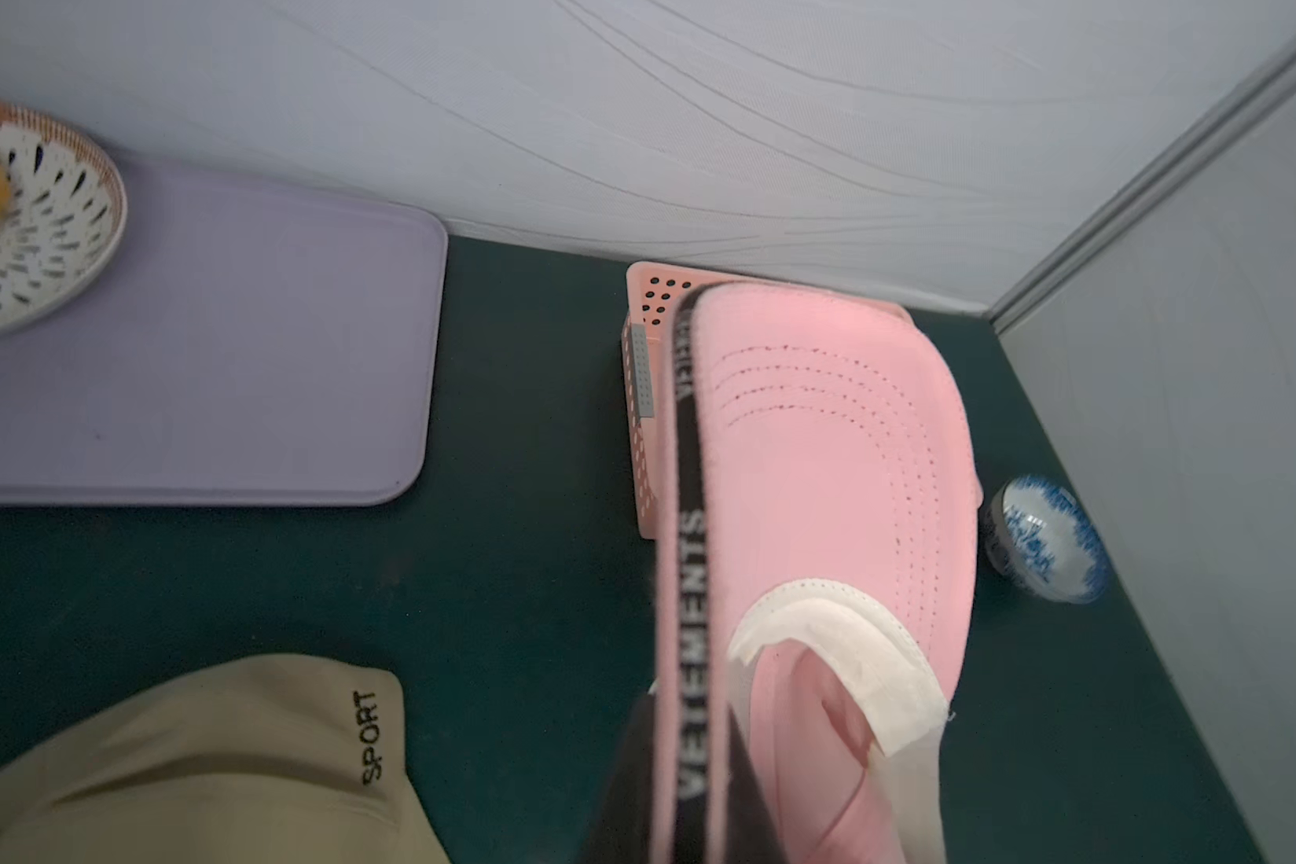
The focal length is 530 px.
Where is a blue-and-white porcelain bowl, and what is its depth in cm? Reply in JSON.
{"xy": [1044, 548], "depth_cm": 53.0}
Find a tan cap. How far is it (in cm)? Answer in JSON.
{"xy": [231, 793], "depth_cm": 22.4}
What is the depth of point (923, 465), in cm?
14.2
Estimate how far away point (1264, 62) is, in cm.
50.2
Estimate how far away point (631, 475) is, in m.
0.44
